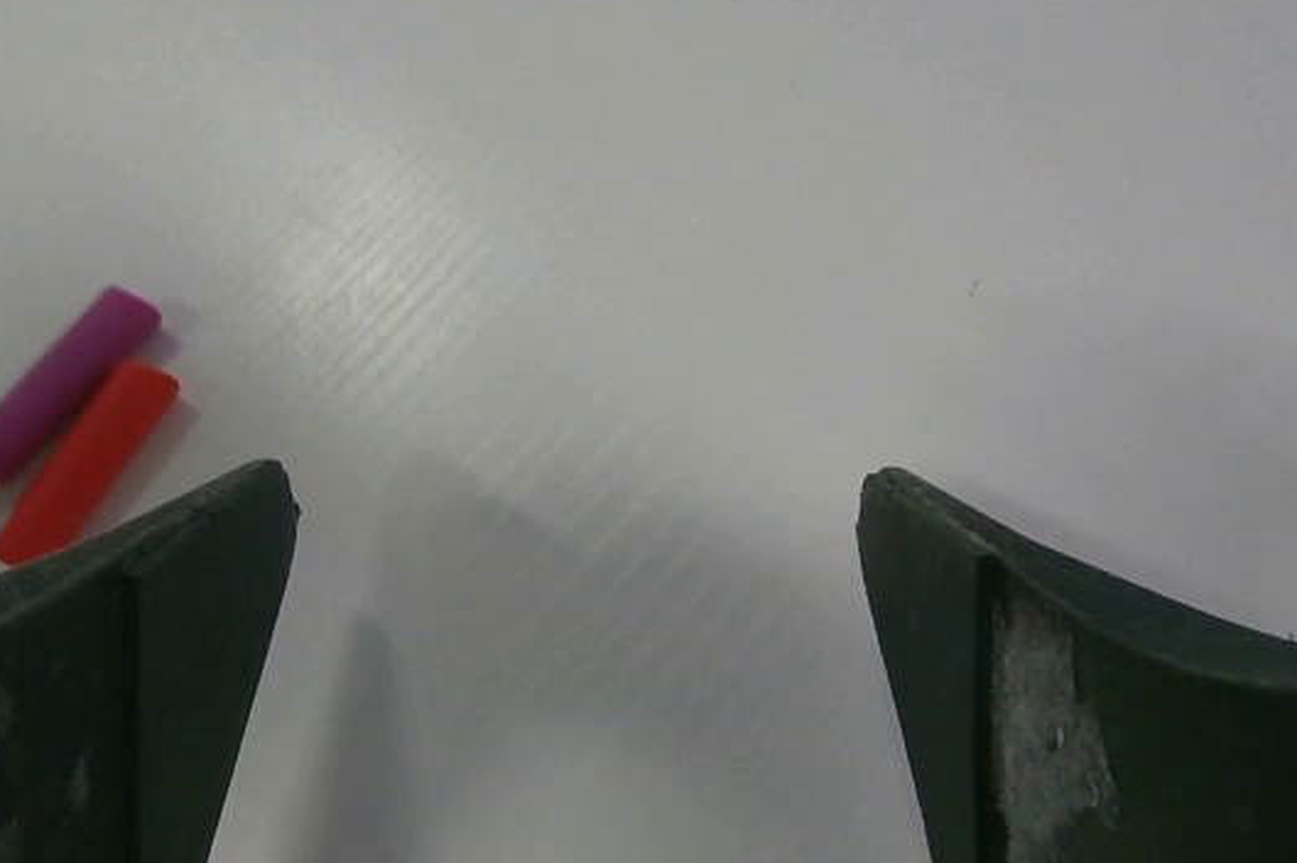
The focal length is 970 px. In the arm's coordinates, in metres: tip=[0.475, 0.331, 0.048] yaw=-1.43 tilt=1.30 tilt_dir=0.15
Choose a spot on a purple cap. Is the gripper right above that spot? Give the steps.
Purple cap: pixel (60, 383)
Going straight down, the gripper lands at: (598, 529)
Offset right in the image ≈ -0.100 m
Offset up in the image ≈ 0.024 m
Image right, in the arm's axes = (cos(yaw), sin(yaw)) = (cos(-1.43), sin(-1.43)) = (0.140, -0.990)
Image up, in the arm's axes = (-sin(yaw), cos(yaw)) = (0.990, 0.140)
Move = offset right × image right + offset up × image up = -0.100 × (0.140, -0.990) + 0.024 × (0.990, 0.140) = (0.010, 0.102) m
New position = tip + move = (0.475, 0.331) + (0.010, 0.102) = (0.485, 0.433) m
Distance to move = √(0.010² + 0.102²) = 0.102 m
Lined up (within 0.02 m)? 0.102 ≥ 0.02, so no
